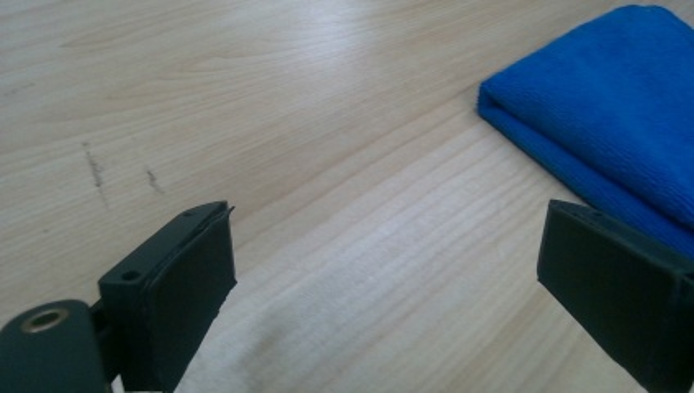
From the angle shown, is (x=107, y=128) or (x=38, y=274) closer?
(x=38, y=274)

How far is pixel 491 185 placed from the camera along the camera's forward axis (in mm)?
172

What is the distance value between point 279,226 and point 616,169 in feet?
0.49

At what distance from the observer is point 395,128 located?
0.19 meters

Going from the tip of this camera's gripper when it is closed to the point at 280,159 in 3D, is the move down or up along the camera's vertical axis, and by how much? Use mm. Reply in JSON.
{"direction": "up", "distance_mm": 24}

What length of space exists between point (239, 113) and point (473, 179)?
0.12m

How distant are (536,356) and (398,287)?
0.186 feet

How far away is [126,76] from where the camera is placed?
0.20 m

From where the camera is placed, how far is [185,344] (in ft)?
0.23

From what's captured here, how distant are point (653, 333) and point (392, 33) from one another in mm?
214

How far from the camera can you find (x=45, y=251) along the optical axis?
141 mm

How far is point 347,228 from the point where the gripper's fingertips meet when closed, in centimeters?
4.4

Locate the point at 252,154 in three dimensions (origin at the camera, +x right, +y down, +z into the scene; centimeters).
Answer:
(-4.5, -2.0, 17.2)

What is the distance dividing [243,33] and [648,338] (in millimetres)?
235

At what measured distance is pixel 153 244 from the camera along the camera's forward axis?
70 mm

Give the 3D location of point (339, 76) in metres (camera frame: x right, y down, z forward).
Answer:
(-0.004, -0.069, 0.206)

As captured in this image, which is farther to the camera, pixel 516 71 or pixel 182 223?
pixel 516 71

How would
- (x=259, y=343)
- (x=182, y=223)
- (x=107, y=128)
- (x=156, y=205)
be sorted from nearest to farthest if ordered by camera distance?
(x=182, y=223)
(x=259, y=343)
(x=156, y=205)
(x=107, y=128)

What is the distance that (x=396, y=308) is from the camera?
5.44 inches

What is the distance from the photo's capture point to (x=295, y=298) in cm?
13.8

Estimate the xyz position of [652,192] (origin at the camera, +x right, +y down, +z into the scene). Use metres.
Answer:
(0.130, -0.001, 0.149)

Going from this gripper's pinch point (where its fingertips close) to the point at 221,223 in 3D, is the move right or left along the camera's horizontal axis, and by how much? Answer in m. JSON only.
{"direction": "left", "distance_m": 0.040}

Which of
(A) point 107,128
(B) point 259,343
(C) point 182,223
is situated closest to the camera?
(C) point 182,223

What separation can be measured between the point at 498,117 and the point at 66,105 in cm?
22.5

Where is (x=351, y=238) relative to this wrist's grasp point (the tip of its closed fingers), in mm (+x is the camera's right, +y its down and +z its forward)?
(-8, 12, 40)

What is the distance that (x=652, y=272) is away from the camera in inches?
2.50

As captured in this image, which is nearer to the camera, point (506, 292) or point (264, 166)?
point (506, 292)
